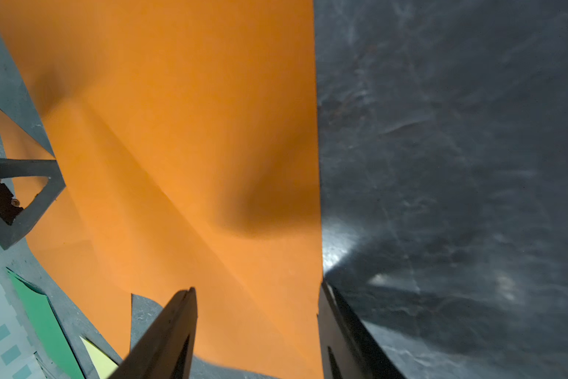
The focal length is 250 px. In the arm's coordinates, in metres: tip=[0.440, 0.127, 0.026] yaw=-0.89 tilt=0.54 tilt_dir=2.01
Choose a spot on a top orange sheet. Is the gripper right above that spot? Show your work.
Top orange sheet: at (161, 51)
Going straight down, the gripper lands at: (274, 280)
Error right in the picture ≈ -0.049 m
Error up in the picture ≈ 0.087 m
Picture right, in the arm's axes = (cos(yaw), sin(yaw)) = (cos(-0.89), sin(-0.89)) = (0.629, -0.777)
Picture up, in the arm's axes = (-sin(yaw), cos(yaw)) = (0.777, 0.629)
Move = error right * picture right + error up * picture up = -0.049 * (0.629, -0.777) + 0.087 * (0.777, 0.629) = (0.037, 0.093) m
Goal = tip + move = (0.440, 0.127) + (0.037, 0.093) = (0.477, 0.220) m
Length of the move = sqrt(0.037^2 + 0.093^2) = 0.100 m
Lined up (within 0.02 m)? 0.100 >= 0.02, so no
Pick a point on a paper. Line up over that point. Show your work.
Paper: at (103, 363)
Going straight down, the gripper lands at: (274, 280)
Error right in the picture ≈ -0.228 m
Error up in the picture ≈ -0.230 m
Picture right, in the arm's axes = (cos(yaw), sin(yaw)) = (cos(-0.89), sin(-0.89)) = (0.629, -0.777)
Picture up, in the arm's axes = (-sin(yaw), cos(yaw)) = (0.777, 0.629)
Move = error right * picture right + error up * picture up = -0.228 * (0.629, -0.777) + (-0.230) * (0.777, 0.629) = (-0.322, 0.032) m
Goal = tip + move = (0.440, 0.127) + (-0.322, 0.032) = (0.118, 0.159) m
Length of the move = sqrt((-0.322)^2 + 0.032^2) = 0.324 m
Lined up before moving (within 0.02 m)? 0.324 >= 0.02, so no
